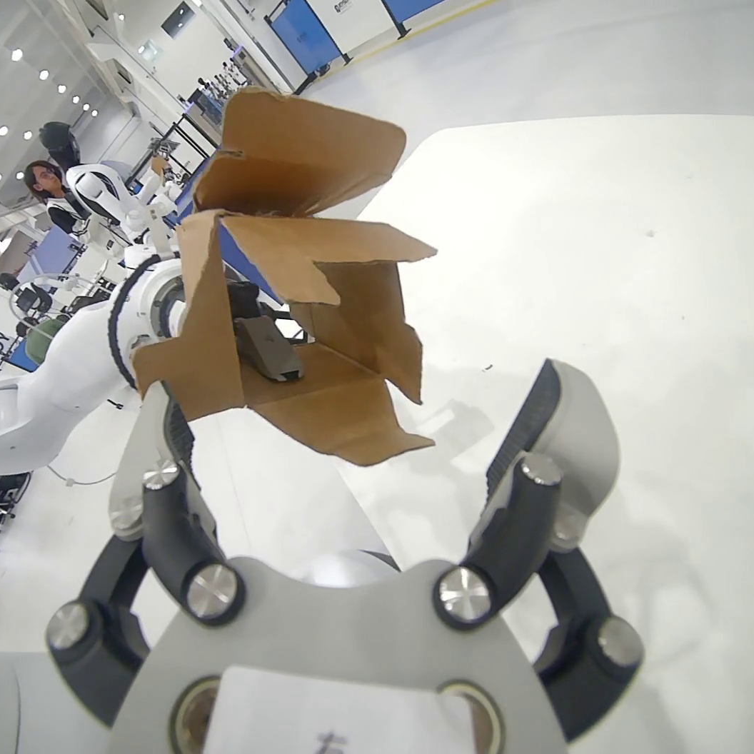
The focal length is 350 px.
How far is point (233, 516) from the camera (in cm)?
159.7
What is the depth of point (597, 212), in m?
0.383
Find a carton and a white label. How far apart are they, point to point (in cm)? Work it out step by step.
Carton: pixel (290, 158), depth ≈ 13.3 cm
White label: pixel (271, 713), depth ≈ 4.4 cm
Difference in the image plane ≈ 12.8 cm
Depth difference = 13.3 − 4.4 = 8.9 cm
Distance = √(difference in the image plane² + depth difference²) = √(12.8² + 8.9²) = 15.6 cm
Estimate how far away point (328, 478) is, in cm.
139.8
